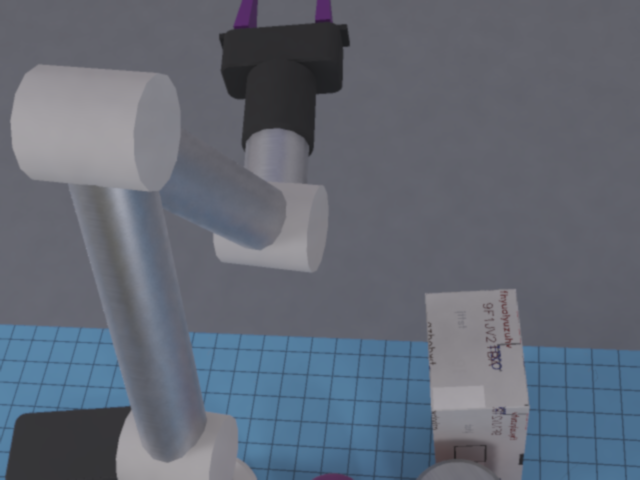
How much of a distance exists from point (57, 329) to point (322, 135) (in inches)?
46.95

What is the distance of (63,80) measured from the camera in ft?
1.683

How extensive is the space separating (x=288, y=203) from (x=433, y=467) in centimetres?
21.9

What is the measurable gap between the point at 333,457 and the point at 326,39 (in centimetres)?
35.3

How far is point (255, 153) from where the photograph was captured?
730 mm

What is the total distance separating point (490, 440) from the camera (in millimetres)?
727

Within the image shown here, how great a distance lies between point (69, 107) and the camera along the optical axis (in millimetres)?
504

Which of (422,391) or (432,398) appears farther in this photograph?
(422,391)

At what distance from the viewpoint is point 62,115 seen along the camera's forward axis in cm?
50.4

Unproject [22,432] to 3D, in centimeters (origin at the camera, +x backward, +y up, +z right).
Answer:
(-88.1, -17.4, -26.9)

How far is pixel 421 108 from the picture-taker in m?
2.079

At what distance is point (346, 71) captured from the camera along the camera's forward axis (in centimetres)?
216.9

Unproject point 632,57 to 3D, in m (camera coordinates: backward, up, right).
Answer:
(-2.085, 0.391, 0.669)

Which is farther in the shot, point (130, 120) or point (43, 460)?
point (43, 460)

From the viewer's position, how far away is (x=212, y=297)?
187.3cm

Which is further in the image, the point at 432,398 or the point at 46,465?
the point at 46,465

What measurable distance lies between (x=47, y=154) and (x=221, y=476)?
0.975ft

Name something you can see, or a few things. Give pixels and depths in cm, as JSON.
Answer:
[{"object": "box", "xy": [478, 379], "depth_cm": 69.5}]
